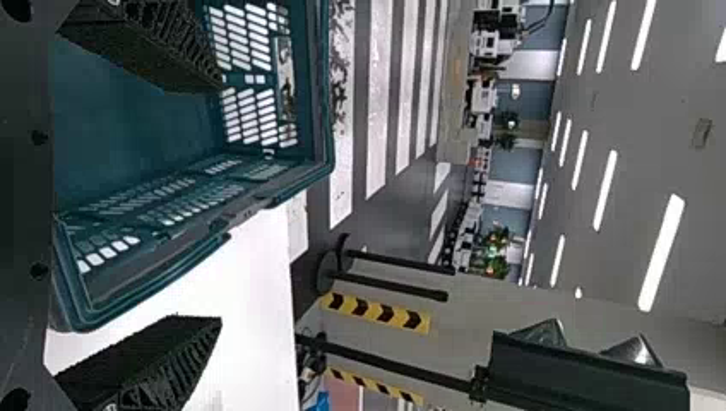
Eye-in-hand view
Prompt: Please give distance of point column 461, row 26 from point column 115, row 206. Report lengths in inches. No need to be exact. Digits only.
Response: 285

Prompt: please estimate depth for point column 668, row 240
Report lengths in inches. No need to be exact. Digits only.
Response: 136

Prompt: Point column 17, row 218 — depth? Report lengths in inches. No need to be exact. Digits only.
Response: 5

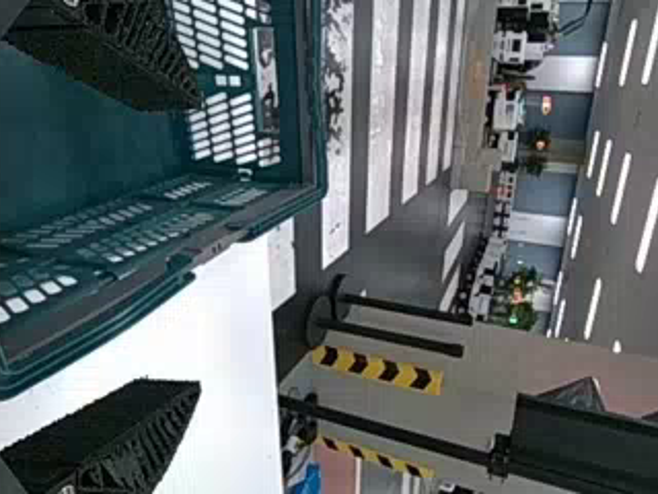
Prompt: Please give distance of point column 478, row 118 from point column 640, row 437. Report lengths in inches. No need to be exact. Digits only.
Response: 243

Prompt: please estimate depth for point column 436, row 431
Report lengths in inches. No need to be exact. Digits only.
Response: 99

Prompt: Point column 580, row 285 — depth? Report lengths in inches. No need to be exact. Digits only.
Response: 370

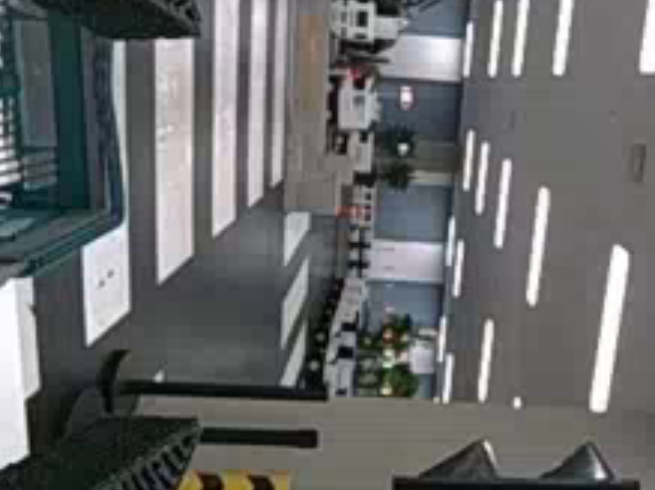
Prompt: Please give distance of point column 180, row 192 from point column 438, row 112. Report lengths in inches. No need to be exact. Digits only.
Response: 370

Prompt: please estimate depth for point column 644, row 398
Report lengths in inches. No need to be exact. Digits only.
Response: 143

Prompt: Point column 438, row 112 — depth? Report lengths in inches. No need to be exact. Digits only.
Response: 482

